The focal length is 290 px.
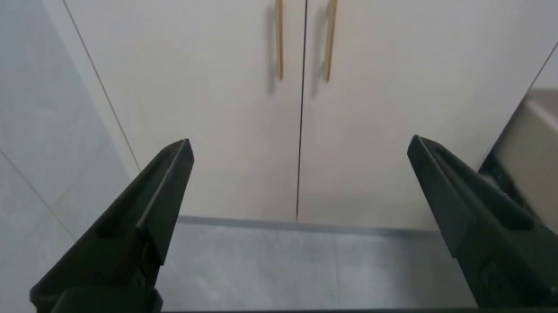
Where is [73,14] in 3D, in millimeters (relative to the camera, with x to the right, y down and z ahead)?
(-352, -243, 491)

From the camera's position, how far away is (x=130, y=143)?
675mm

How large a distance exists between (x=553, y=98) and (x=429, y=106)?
217 millimetres

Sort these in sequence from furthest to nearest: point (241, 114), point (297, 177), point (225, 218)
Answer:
point (225, 218) > point (297, 177) > point (241, 114)

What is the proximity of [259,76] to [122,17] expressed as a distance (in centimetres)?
24.9

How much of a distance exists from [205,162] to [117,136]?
20.8cm

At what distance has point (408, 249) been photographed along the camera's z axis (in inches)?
34.21

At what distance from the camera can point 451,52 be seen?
0.48 m

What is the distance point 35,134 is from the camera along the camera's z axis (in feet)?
1.58

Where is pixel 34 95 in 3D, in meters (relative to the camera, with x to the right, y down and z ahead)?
(-0.405, -0.101, 0.474)

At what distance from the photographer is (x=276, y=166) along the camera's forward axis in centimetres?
68.7

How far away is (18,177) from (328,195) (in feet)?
2.02

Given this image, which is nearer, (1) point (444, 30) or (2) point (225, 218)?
(1) point (444, 30)

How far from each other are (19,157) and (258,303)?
2.023 ft

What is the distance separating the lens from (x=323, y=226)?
2.967 feet

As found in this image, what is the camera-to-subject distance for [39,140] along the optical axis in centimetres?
48.6

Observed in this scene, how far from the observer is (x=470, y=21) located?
44.3 centimetres

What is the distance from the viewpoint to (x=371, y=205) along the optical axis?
750mm

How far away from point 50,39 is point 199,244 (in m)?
0.64

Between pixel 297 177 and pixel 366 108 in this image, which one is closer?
pixel 366 108

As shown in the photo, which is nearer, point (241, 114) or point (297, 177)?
point (241, 114)

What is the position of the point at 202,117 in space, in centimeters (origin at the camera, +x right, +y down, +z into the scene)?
(-16.1, -8.0, 60.9)

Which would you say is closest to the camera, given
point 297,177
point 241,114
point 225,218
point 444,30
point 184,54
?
point 444,30
